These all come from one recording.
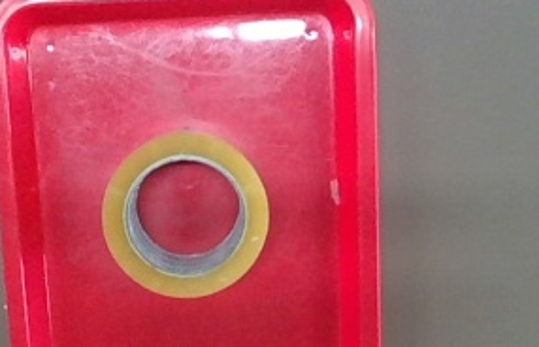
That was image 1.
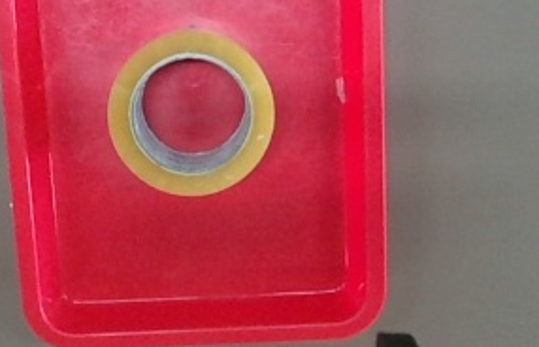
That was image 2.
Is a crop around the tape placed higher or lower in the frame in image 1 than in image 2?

lower

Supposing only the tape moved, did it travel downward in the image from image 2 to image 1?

yes

